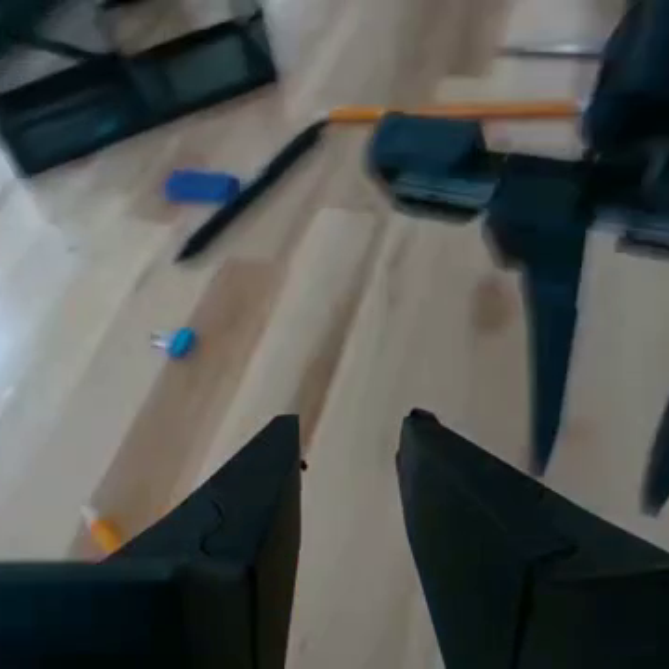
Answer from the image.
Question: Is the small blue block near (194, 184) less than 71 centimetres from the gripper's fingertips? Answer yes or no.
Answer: Yes

